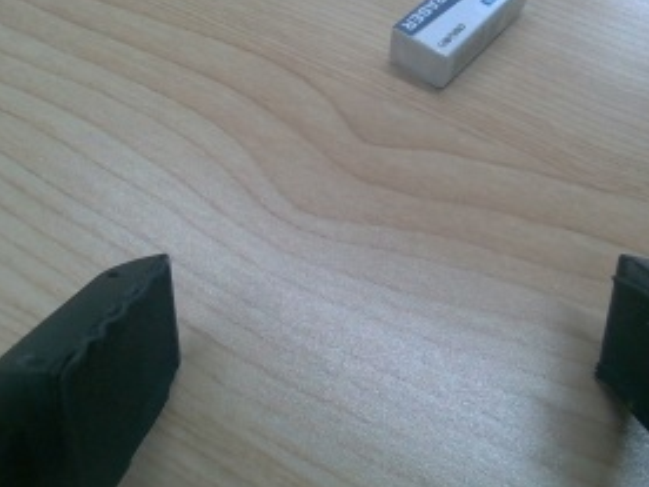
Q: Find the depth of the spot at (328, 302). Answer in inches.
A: 4.1 inches.
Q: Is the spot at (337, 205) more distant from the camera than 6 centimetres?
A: Yes.
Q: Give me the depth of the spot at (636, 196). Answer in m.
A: 0.114 metres.
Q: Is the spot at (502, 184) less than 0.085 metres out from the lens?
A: No.
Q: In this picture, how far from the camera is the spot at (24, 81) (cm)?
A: 13.9 centimetres.
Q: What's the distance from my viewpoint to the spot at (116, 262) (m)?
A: 0.112 metres.
